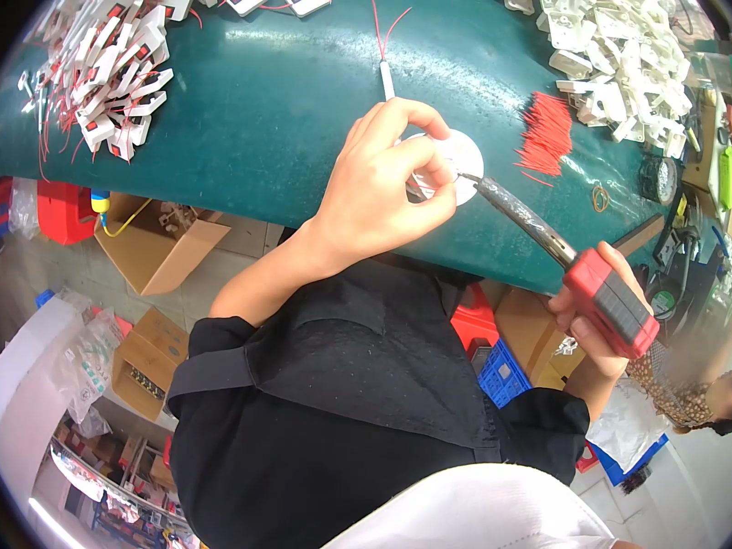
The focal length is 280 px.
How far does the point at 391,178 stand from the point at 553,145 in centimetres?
24.0

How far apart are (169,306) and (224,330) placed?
1.149 metres

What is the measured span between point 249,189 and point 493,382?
3.729 feet

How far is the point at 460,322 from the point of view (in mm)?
825

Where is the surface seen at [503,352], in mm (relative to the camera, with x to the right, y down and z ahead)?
(561, 322, 1022)

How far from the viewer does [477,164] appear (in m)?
0.209

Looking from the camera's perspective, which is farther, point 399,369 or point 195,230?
point 195,230

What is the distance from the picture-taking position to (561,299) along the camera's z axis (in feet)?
0.572

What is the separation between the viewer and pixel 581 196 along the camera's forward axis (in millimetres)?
283

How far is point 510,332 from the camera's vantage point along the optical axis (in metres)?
1.036

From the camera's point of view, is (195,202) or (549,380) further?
(549,380)

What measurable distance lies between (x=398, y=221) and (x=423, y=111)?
0.080m

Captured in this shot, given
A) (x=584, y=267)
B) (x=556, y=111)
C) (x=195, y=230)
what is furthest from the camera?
(x=195, y=230)

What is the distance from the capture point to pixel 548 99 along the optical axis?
0.735ft

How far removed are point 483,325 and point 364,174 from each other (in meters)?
0.773

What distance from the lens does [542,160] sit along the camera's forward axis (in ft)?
0.863

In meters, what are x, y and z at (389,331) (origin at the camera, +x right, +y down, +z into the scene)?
(0.024, 0.059, 0.289)

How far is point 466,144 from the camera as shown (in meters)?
0.200

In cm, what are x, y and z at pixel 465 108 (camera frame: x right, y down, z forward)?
(10.1, -17.5, 24.4)

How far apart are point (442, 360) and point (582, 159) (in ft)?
1.028

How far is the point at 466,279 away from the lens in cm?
51.2

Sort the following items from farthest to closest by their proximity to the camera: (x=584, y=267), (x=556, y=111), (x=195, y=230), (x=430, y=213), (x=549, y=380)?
(x=549, y=380) > (x=195, y=230) > (x=556, y=111) > (x=430, y=213) > (x=584, y=267)
